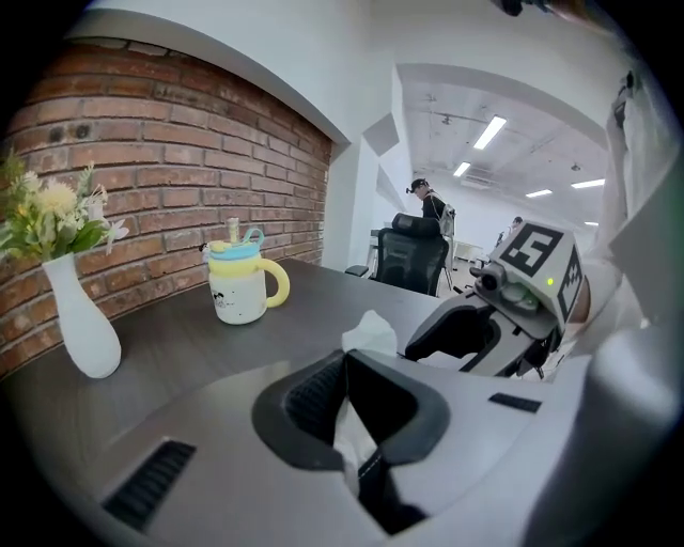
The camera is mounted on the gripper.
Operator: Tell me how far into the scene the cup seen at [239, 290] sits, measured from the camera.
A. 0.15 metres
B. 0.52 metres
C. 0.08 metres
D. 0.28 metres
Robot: D
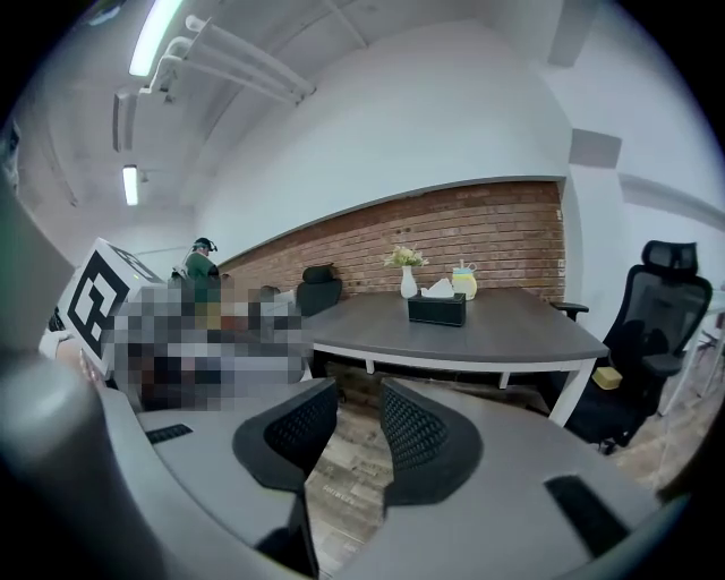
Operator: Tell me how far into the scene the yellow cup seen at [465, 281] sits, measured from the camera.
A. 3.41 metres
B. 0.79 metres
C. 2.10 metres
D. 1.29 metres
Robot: B
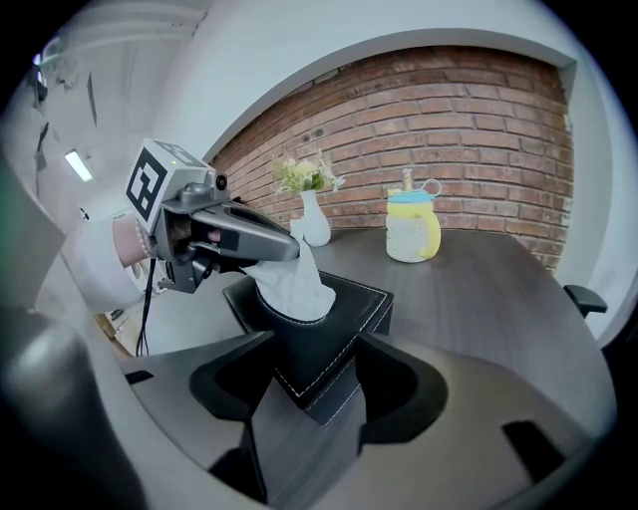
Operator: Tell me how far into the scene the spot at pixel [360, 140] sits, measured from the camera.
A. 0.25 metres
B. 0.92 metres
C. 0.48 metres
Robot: C
